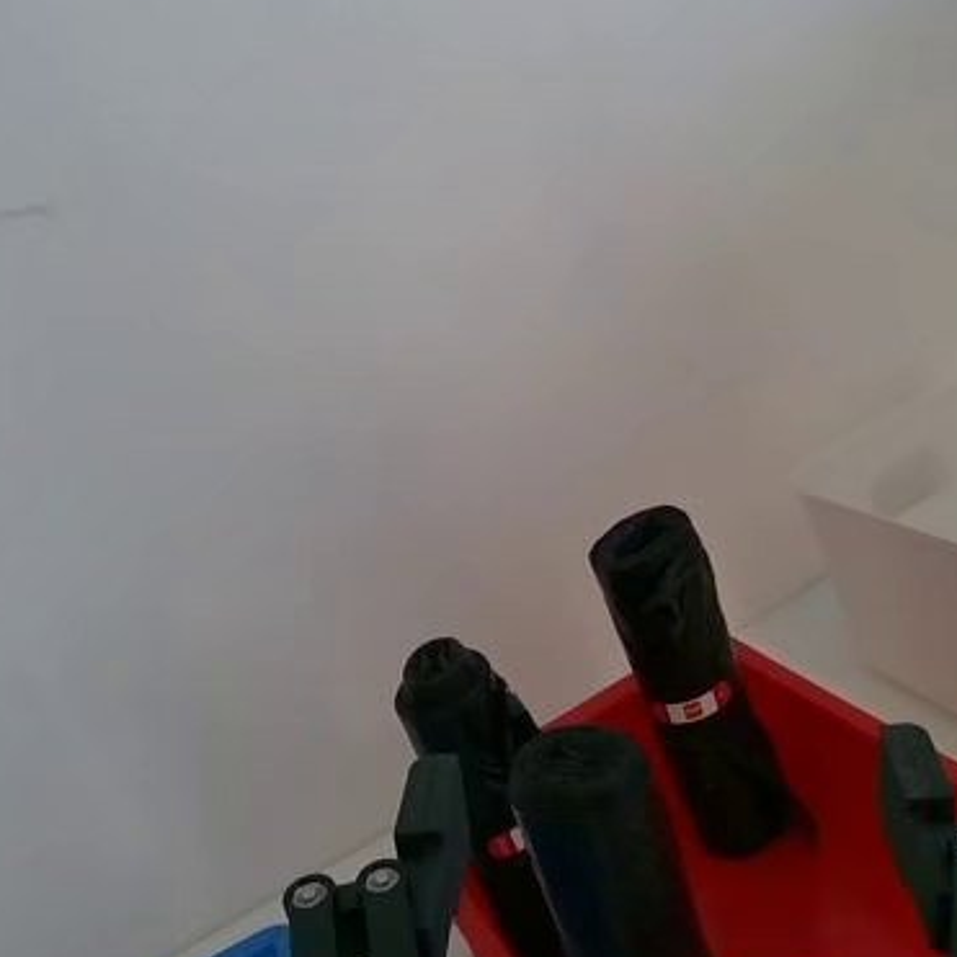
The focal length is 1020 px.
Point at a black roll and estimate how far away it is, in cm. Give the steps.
Pixel: (651, 563)
Edge pixels: (648, 700), (735, 667)
Apparent size = √((735 − 648)² + (700 − 667)²) = 93 px
True size ≈ 3.9 cm
Distance from the camera = focal length × true size ÷ apparent size = 1020 × 3.9 ÷ 93 = 42.8 cm
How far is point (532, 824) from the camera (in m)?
0.280
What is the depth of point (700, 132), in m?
0.559
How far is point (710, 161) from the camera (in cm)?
56.6
